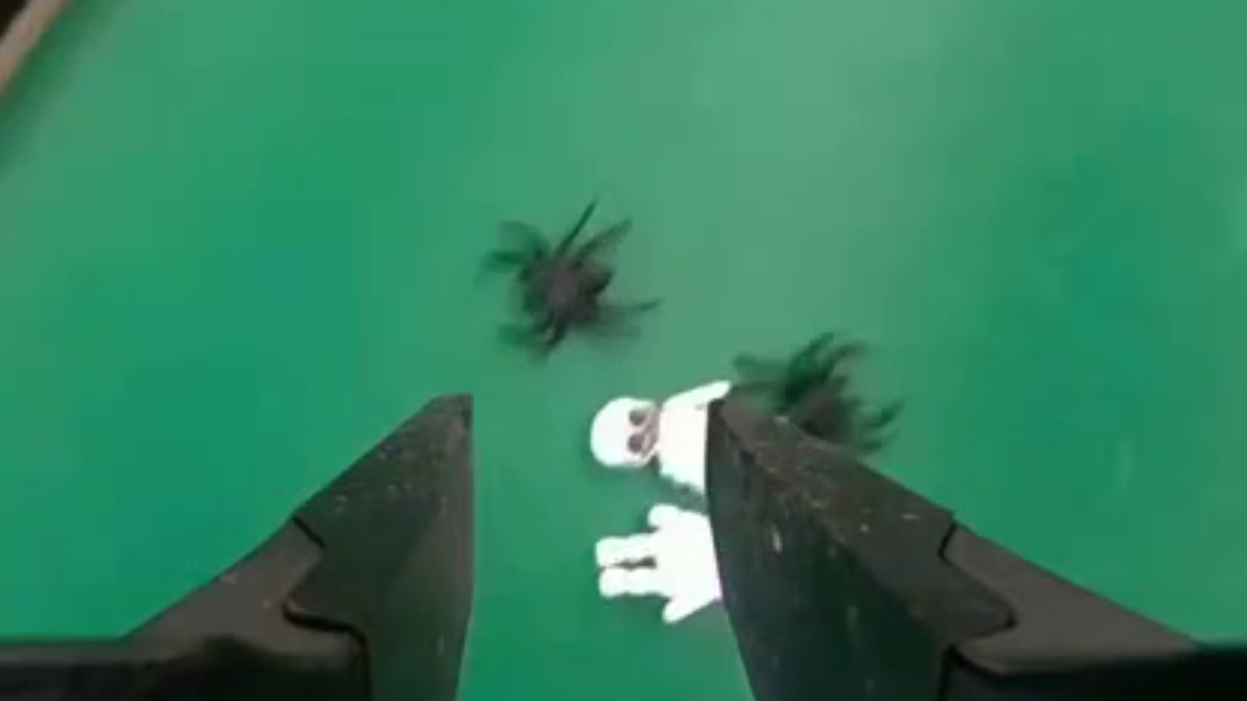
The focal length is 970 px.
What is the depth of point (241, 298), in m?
0.187
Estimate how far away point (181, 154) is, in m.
0.195
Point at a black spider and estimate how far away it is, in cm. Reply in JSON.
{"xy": [801, 384], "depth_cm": 19.5}
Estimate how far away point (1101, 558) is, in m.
0.192
